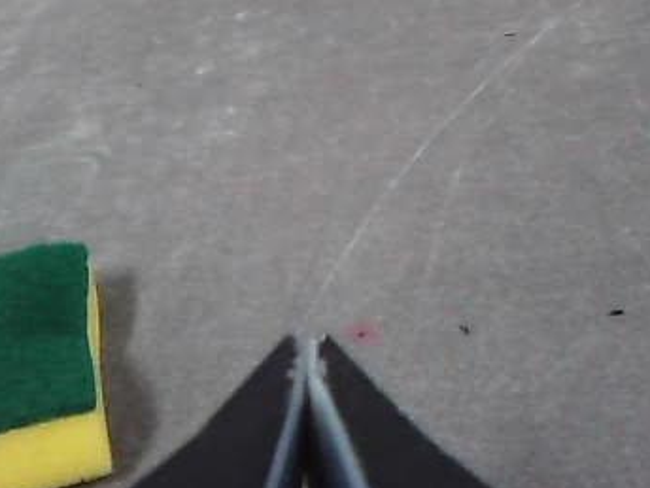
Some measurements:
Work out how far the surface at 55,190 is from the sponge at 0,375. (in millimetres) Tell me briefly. The distance from the surface at 55,190 to the sponge at 0,375 is 174 mm.
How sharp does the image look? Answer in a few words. Somewhat soft and blurry.
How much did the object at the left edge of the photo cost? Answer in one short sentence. I can't tell its price from the photo.
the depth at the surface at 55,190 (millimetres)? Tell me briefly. The surface at 55,190 is at a depth of 431 mm.
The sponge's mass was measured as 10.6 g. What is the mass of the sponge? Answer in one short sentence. The sponge's mass is 10.6 g.
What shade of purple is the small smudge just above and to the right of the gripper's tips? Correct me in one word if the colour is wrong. Pink
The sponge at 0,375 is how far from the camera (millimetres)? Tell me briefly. Measured from the camera, the sponge at 0,375 is 275 mm away.
